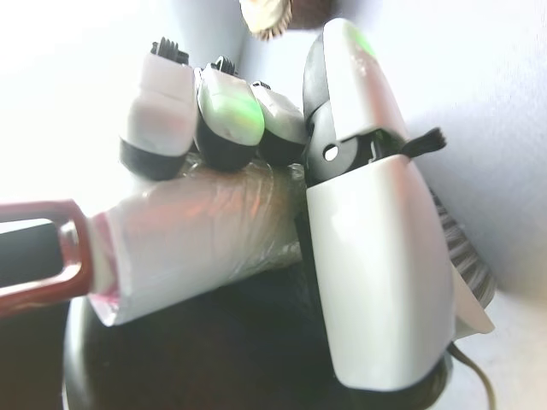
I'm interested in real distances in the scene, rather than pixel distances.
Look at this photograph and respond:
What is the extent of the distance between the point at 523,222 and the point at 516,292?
0.046 meters

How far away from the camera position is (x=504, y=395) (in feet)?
0.602

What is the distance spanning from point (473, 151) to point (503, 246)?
64 mm

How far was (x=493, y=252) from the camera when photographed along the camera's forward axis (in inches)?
6.82

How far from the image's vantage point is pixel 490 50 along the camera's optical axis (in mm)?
150

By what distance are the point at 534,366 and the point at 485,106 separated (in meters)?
0.169

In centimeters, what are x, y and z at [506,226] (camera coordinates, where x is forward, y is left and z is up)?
(16.3, -14.5, -0.4)

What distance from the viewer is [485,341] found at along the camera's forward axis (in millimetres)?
188

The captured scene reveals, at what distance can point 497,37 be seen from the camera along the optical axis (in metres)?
0.146

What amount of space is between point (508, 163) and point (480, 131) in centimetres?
2.5

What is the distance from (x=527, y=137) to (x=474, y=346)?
0.150m

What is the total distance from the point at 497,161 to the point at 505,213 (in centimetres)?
3.3

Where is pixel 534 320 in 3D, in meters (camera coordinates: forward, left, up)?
(0.159, -0.161, -0.062)

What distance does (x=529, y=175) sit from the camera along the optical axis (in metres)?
0.148

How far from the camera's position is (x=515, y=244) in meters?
0.161

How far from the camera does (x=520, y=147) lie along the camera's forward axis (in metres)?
0.148

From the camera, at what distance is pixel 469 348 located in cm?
19.9

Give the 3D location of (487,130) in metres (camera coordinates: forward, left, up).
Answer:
(0.160, -0.130, 0.055)
